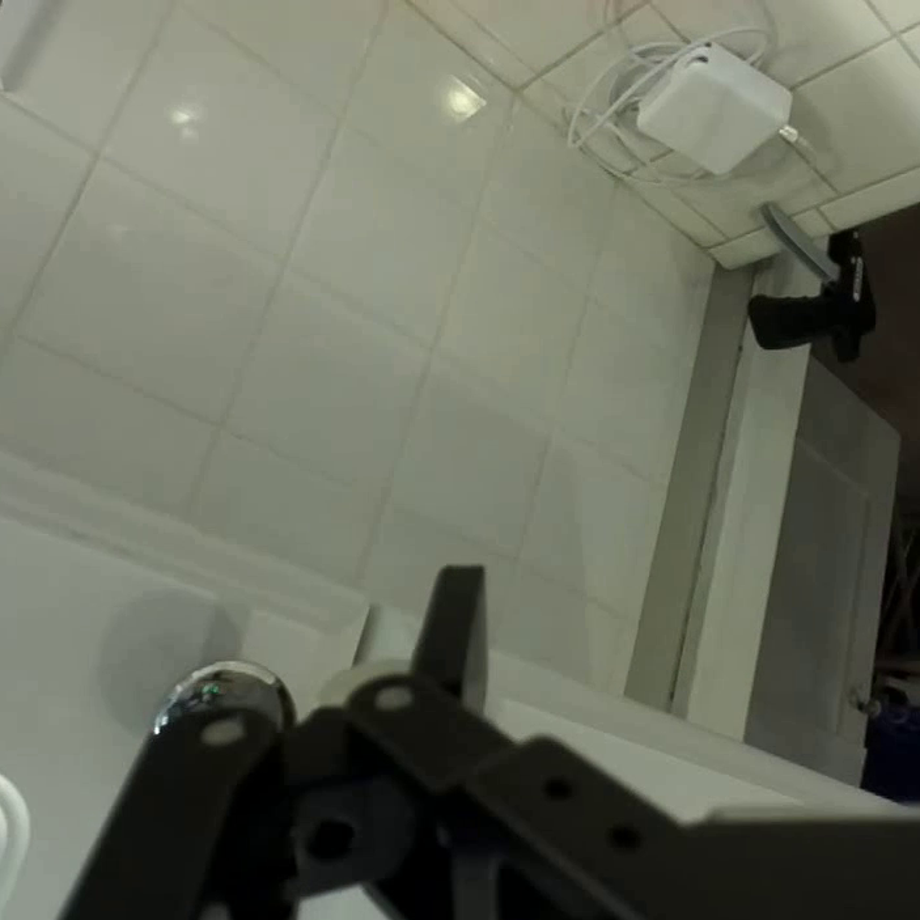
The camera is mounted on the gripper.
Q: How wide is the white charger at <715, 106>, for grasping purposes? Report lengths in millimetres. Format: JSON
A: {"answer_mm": 84}
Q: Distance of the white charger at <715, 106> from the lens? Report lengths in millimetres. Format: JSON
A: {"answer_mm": 640}
